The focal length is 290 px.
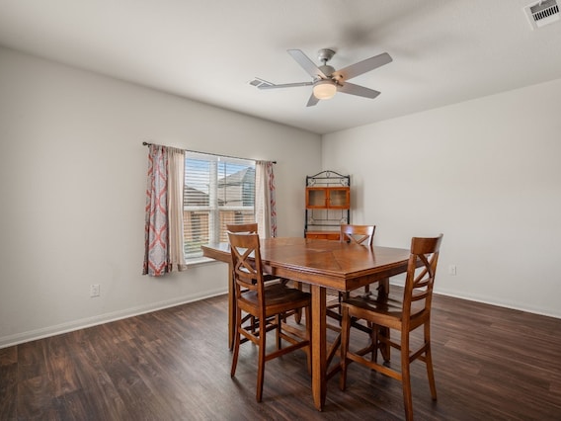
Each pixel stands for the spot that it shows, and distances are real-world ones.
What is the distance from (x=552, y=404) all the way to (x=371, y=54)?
9.47 feet

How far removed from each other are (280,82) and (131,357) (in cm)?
301

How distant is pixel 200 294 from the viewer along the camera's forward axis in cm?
390

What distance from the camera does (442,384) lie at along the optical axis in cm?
197

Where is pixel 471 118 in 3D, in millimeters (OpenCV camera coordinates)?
(2506, -1211, 3746)

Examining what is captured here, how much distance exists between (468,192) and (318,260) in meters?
2.98

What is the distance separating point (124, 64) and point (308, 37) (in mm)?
1837

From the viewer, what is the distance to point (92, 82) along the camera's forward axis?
10.0 ft

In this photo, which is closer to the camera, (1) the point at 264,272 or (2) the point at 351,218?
(1) the point at 264,272

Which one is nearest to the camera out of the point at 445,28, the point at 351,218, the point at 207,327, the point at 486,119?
the point at 445,28

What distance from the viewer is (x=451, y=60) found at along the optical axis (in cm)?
273

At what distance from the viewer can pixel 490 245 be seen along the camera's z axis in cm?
362

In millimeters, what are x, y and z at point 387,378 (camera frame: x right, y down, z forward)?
(780, 1215, 2090)

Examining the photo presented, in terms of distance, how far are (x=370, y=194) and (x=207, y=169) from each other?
8.75 ft

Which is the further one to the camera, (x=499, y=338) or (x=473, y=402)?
(x=499, y=338)

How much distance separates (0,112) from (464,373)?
4.36 meters

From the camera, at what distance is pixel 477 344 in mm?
2536

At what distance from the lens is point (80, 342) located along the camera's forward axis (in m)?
2.67

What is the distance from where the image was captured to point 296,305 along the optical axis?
2.02 meters

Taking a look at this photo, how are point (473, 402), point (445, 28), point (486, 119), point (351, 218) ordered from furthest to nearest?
1. point (351, 218)
2. point (486, 119)
3. point (445, 28)
4. point (473, 402)

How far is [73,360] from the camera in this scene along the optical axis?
2.36 metres

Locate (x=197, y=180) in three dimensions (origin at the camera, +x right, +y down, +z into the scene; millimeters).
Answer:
(-1140, -414, 3996)

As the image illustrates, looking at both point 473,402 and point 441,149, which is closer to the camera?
point 473,402
